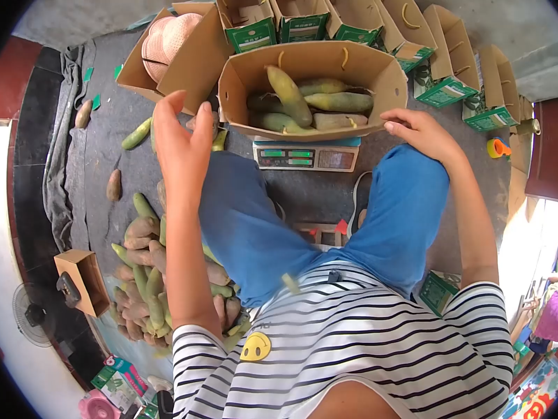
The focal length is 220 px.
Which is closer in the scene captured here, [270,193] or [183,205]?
[183,205]

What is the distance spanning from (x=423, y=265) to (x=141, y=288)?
1.00m

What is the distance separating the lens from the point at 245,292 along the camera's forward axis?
388 millimetres

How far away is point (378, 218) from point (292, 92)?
0.32 m

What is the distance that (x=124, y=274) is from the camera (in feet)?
2.55

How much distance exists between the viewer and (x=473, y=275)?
21.9 centimetres

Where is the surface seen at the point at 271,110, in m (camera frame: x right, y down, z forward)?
(-0.024, -0.282, 0.567)

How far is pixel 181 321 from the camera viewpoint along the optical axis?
0.27 meters

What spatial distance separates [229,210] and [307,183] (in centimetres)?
46.0

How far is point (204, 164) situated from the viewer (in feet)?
0.72

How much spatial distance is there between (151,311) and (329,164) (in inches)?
33.20

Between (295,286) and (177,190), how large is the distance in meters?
0.26

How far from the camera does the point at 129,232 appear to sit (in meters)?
0.76

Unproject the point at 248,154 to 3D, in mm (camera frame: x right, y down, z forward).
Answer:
(-108, -189, 727)

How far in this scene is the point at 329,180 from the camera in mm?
715

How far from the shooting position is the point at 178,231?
0.23m

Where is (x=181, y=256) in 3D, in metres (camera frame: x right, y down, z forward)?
(-0.121, 0.058, 0.241)

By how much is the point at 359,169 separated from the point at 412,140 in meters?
0.44

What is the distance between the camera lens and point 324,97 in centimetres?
47.5
